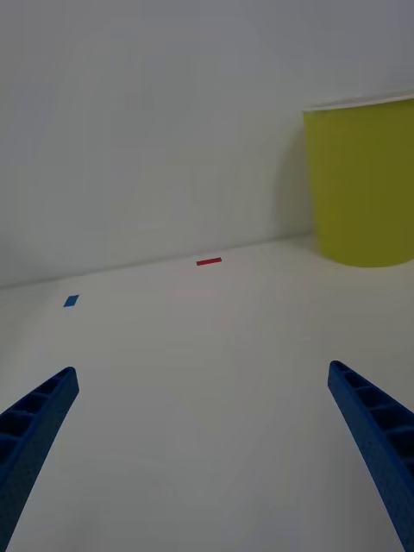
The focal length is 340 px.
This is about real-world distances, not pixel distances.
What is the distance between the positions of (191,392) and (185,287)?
0.228 m

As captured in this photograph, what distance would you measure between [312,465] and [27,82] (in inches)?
24.22

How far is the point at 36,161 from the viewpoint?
553 mm

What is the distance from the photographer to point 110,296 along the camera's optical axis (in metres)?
0.550

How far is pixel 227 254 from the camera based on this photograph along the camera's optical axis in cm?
63.5

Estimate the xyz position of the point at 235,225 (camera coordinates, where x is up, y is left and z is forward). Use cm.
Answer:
(9.8, -5.5, 63.8)

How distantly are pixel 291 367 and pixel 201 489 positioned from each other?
0.149 meters

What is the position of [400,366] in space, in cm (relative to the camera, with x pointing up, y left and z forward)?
(-8.6, -18.8, 32.4)

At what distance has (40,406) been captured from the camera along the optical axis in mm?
126

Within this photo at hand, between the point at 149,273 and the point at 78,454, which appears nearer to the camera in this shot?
the point at 78,454

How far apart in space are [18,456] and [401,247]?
518 millimetres

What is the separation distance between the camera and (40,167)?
55.7 centimetres

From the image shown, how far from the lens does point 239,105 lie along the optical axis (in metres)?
0.548

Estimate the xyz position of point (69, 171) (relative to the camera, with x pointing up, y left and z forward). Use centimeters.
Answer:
(17.8, 22.7, 56.3)

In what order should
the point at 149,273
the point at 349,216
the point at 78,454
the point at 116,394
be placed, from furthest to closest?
the point at 149,273, the point at 349,216, the point at 116,394, the point at 78,454

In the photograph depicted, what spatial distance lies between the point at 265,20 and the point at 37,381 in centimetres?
59.1

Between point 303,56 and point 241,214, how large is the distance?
0.874 ft

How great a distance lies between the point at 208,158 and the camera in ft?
1.895

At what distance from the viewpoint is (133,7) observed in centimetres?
48.3

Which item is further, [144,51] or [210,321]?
[144,51]

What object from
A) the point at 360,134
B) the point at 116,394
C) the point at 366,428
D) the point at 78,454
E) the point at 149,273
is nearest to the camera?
the point at 366,428

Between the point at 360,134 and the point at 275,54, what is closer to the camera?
the point at 360,134

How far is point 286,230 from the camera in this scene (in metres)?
0.654
